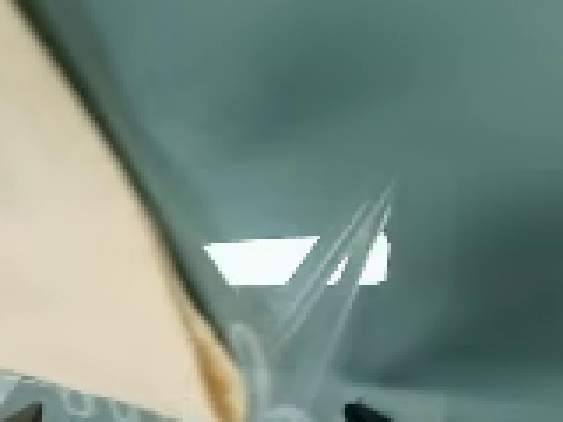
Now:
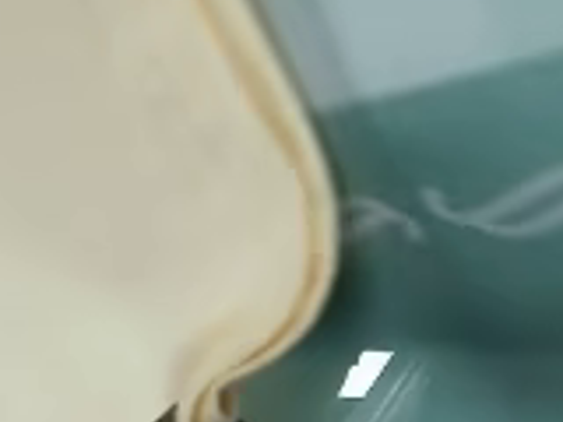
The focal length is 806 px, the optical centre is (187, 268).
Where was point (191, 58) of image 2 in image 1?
out of view
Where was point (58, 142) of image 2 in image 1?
out of view
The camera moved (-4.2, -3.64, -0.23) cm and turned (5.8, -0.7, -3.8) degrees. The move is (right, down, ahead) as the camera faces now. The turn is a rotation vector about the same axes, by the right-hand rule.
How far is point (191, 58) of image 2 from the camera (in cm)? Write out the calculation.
In image 1: out of view, so can't triangulate
Depth ≈ 14.8 cm
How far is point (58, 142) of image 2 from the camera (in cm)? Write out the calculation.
In image 1: out of view, so can't triangulate
Depth ≈ 17.9 cm
